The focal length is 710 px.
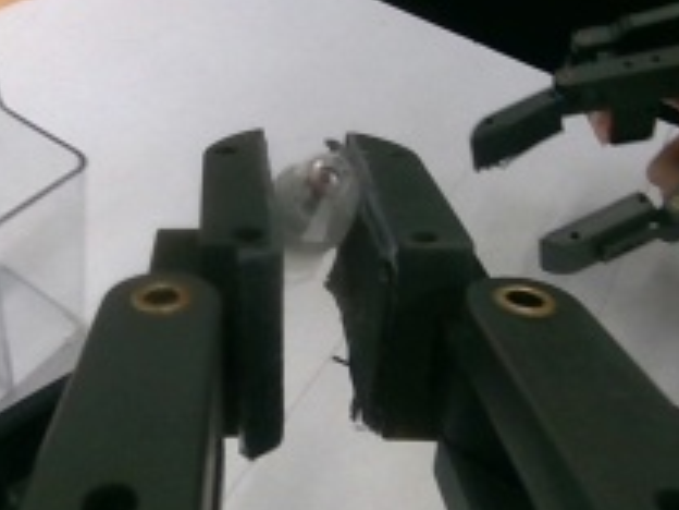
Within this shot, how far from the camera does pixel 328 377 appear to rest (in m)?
0.291

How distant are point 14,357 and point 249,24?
0.314 m

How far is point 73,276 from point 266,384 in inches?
7.15

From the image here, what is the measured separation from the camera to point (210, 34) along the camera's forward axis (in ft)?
1.513

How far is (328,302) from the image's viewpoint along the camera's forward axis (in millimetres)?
321

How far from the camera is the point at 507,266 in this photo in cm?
36.8

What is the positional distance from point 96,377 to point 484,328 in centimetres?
4.1

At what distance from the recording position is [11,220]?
0.645ft

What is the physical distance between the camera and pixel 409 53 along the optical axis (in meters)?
0.501

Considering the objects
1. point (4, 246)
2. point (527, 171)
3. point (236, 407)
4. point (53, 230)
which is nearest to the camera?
point (236, 407)

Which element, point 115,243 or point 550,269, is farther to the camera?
point 115,243

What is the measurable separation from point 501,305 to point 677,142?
28.3cm

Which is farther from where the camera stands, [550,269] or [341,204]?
[550,269]

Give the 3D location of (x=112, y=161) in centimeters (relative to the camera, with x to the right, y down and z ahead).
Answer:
(-11.6, -4.8, 35.1)

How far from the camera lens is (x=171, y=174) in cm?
35.4

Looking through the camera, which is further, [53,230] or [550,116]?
[550,116]

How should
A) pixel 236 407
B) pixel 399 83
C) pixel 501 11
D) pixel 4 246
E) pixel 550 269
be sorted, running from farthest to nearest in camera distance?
1. pixel 501 11
2. pixel 399 83
3. pixel 550 269
4. pixel 4 246
5. pixel 236 407

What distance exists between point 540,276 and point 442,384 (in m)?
0.289

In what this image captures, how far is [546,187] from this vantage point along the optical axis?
0.426m

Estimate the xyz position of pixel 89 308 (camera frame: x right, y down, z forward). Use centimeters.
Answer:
(-10.4, 2.2, 28.3)

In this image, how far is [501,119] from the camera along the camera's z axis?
306 millimetres

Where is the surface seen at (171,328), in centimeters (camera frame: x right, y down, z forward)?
(-1.8, 0.8, 7.3)

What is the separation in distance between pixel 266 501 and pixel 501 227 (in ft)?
0.679
